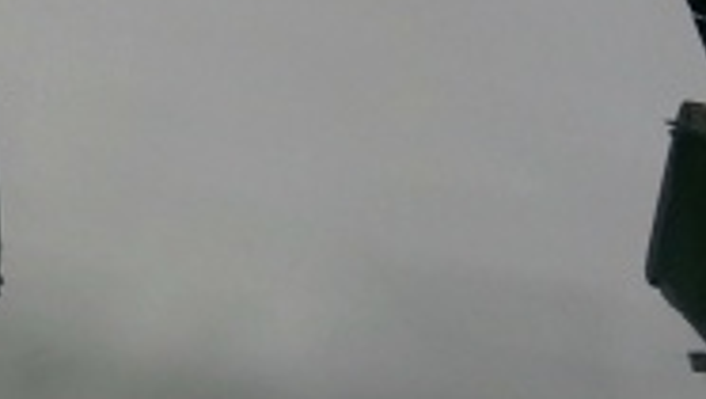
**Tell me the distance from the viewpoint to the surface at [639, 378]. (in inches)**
I'd say 6.2in.

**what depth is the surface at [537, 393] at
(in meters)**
I'd estimate 0.151m.

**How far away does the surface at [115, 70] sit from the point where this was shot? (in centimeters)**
I'd estimate 18.5cm.

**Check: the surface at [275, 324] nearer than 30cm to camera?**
yes

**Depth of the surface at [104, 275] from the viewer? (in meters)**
The camera is 0.150m from the surface at [104, 275].

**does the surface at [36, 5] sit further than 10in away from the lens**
no

